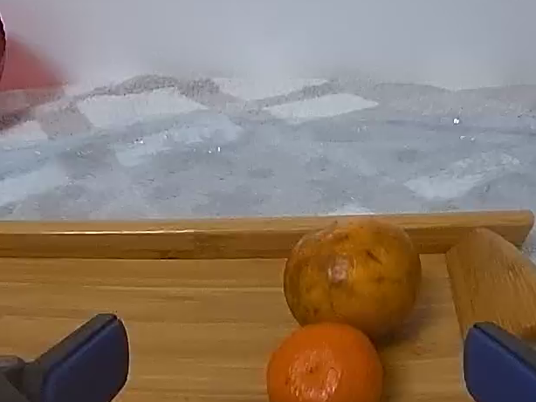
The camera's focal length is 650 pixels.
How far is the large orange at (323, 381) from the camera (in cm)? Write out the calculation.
Physical span ~ 3.9 cm
Edges: (266, 381), (382, 381)
Span in pixels = 382 - 266 = 116 px
Depth = focal length * physical span / span in pixels = 650 * 3.9 / 116 = 21.9 cm
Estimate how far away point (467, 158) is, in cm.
40.9
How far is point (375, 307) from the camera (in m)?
0.223
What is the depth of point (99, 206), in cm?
37.7
